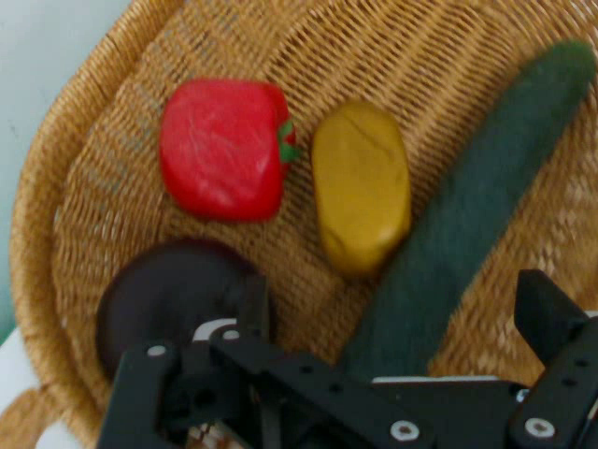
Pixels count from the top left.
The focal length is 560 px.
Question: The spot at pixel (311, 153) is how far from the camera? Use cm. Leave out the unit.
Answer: 28.5

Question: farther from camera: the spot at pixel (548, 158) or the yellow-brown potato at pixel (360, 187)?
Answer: spot at pixel (548, 158)

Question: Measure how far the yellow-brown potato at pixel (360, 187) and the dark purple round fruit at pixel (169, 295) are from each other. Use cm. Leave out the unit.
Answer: 10.3

